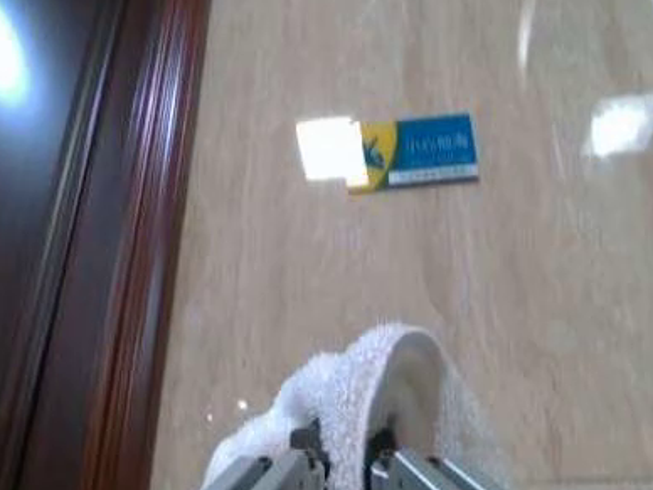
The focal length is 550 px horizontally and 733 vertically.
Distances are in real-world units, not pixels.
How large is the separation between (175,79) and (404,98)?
0.785 ft

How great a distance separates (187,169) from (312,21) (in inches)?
7.76

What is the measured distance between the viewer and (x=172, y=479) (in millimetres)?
414

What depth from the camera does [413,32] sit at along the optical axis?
0.596m

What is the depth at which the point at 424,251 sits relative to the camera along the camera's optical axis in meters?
0.478

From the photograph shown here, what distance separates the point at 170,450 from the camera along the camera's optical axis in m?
0.424

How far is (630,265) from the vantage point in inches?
17.77

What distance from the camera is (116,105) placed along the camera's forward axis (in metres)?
0.742

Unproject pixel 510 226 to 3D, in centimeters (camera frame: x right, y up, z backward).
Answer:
(15.9, 1.2, -47.9)

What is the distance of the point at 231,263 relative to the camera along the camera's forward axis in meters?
0.494

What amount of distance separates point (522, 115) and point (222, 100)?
0.997 ft

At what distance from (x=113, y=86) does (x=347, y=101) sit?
0.378 meters

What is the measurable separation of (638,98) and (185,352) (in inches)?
17.88

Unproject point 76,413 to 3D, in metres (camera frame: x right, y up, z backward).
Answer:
(-0.258, -0.130, -0.552)

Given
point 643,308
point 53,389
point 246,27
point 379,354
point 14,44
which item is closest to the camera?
point 379,354

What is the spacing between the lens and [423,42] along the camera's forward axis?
587mm

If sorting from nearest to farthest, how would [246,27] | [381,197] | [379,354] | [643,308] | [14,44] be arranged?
[379,354], [643,308], [381,197], [246,27], [14,44]

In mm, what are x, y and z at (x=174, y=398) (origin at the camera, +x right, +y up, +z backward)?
(-126, -94, -443)

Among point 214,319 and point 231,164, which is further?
point 231,164

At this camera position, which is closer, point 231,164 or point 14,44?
point 231,164

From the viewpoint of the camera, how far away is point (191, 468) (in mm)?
416

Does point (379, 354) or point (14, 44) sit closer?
point (379, 354)

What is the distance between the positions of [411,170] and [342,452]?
0.357 metres
